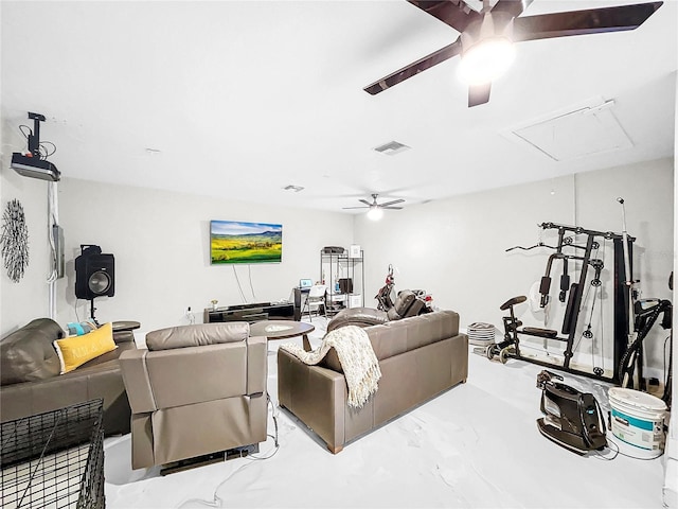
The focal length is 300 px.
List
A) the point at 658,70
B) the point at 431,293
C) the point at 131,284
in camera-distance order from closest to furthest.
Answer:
the point at 658,70
the point at 131,284
the point at 431,293

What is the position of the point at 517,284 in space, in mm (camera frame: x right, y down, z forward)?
(2825, 478, 4699)

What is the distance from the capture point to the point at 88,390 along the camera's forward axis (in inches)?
86.2

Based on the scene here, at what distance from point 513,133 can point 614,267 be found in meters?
2.24

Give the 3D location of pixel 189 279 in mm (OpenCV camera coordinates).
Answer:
(-2721, 452, 5391)

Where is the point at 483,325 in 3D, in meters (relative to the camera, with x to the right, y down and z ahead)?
(2.32, 1.13, 4.77)

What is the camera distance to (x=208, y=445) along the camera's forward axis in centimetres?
199

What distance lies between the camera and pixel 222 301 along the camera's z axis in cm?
578

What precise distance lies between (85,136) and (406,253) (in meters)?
5.46

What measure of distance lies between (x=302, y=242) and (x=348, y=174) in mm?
3099

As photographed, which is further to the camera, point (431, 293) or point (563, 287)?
point (431, 293)

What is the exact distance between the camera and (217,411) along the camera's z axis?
6.54ft

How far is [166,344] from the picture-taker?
1.92 meters

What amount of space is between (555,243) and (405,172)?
8.06ft

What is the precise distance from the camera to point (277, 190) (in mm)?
4996

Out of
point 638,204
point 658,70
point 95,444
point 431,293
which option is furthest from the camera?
point 431,293

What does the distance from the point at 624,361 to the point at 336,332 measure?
313 cm

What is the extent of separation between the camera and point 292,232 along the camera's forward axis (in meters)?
6.74

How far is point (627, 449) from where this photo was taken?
7.38 ft

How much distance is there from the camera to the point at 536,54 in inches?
65.8

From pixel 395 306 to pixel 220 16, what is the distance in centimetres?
411

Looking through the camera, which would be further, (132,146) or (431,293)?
(431,293)

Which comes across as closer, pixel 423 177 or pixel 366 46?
pixel 366 46
